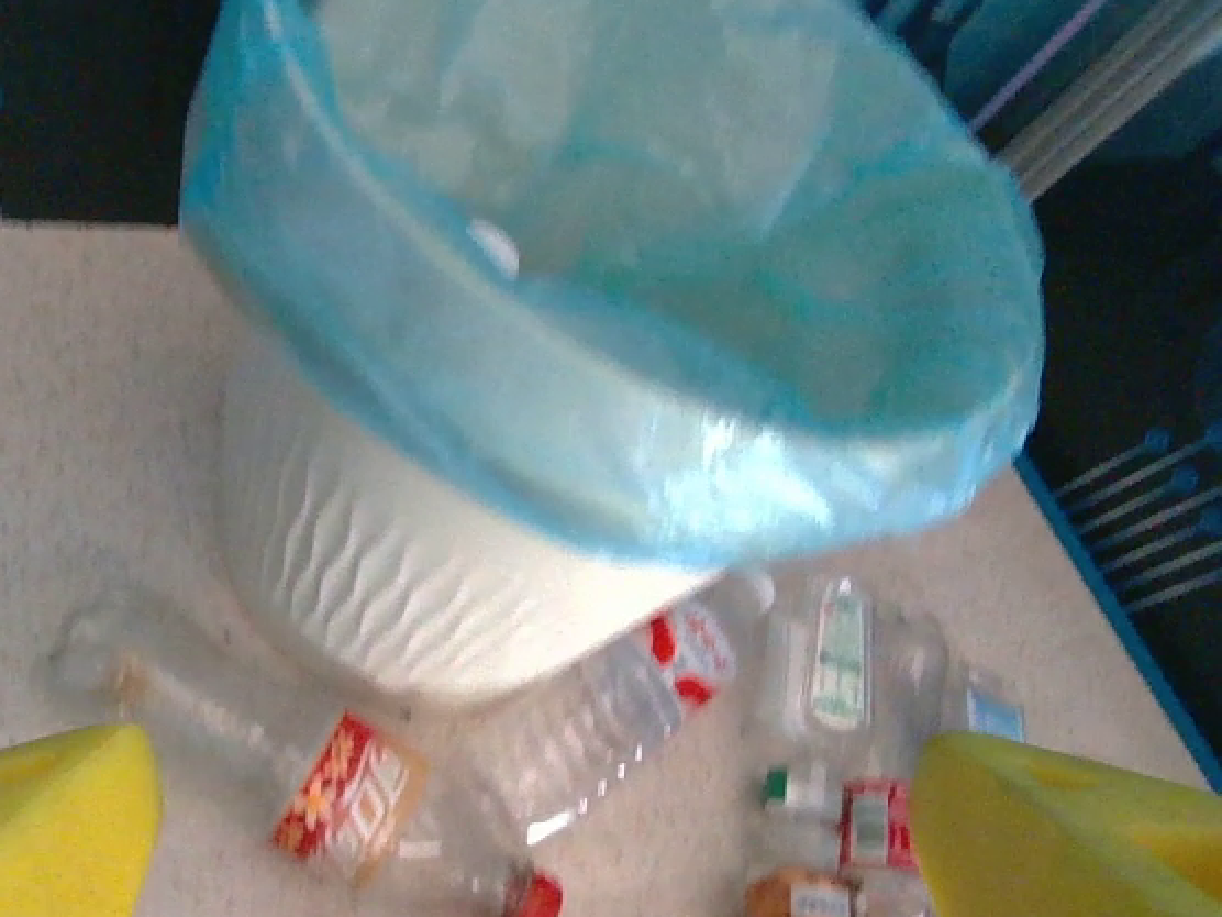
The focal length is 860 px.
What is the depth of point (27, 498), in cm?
41.6
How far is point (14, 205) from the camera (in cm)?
48.2
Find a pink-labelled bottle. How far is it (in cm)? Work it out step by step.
Pixel: (339, 792)
Edges: (63, 636), (557, 911)
Apparent size = √((557 - 63)² + (911 - 636)²) = 565 px
Real size ≈ 24.0 cm
Depth = focal length · real size / apparent size = 860 · 24.0 / 565 = 36.5 cm
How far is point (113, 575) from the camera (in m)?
0.413
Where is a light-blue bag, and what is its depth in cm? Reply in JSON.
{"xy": [761, 341], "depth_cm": 34.7}
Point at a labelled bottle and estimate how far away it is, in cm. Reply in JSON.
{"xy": [554, 748], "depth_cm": 41.6}
